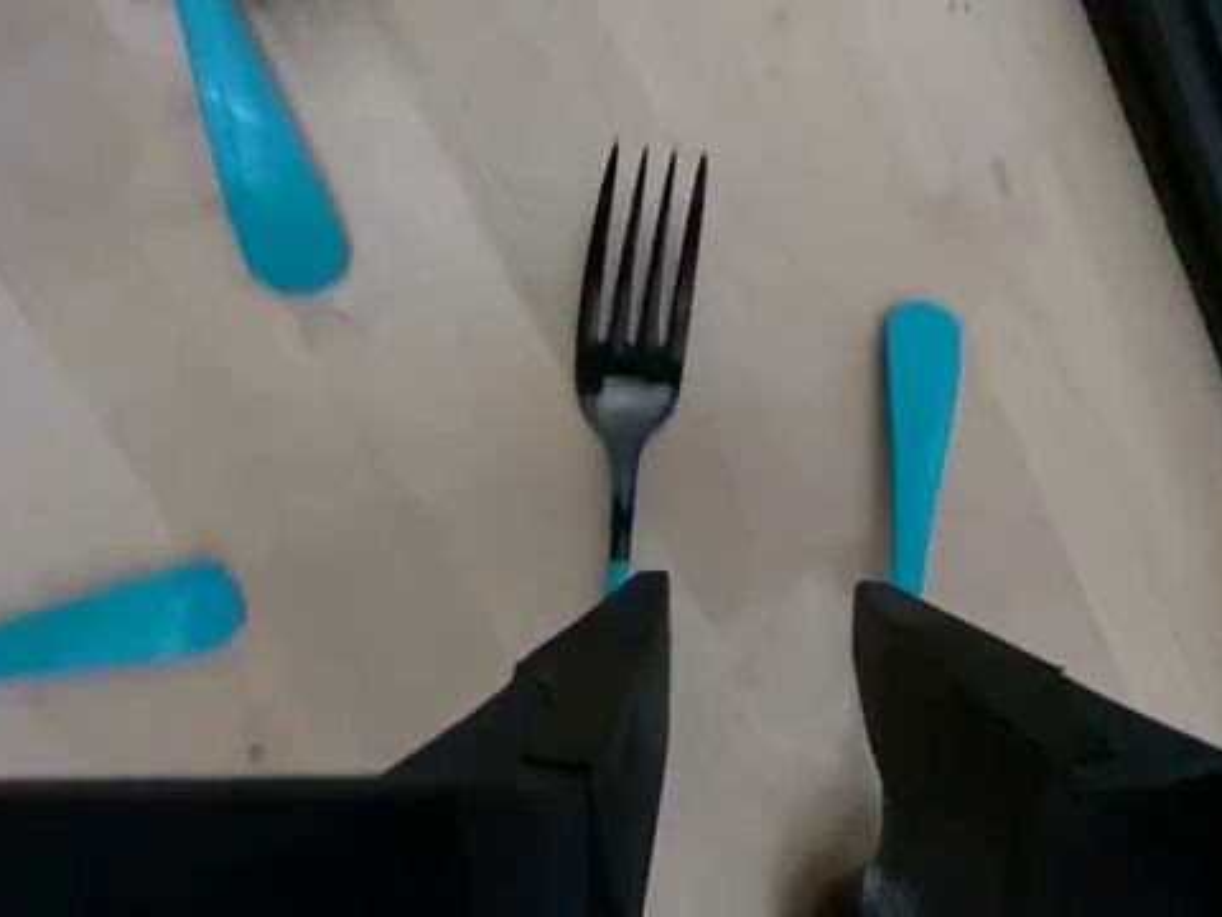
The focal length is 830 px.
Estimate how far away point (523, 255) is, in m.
0.189
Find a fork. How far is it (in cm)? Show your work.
Position in the image: (632, 347)
Opposite edges: (575, 362), (681, 375)
Apparent size = sqrt((681 - 575)^2 + (375 - 362)^2) = 107 px
True size ≈ 2.5 cm
Depth = focal length * true size / apparent size = 830 * 2.5 / 107 = 19.4 cm
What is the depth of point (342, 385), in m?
0.186
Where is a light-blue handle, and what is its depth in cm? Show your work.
Position in the image: (281, 207)
Opposite edges: (215, 156), (297, 127)
Apparent size = sqrt((297 - 215)^2 + (156 - 127)^2) = 87 px
True size ≈ 1.8 cm
Depth = focal length * true size / apparent size = 830 * 1.8 / 87 = 17.2 cm
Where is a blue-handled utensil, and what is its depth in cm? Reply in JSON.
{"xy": [166, 615], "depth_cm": 18.1}
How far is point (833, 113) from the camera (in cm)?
19.8
